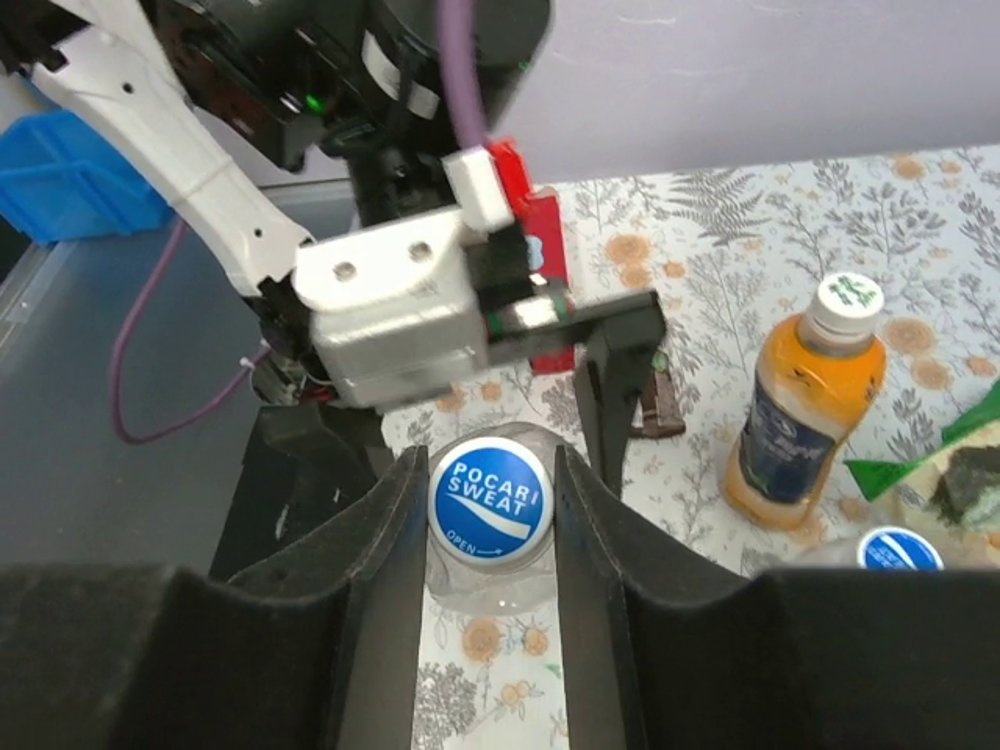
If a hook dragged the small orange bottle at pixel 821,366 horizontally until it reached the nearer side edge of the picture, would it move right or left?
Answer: Right.
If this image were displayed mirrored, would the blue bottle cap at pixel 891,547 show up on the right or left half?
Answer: Left.
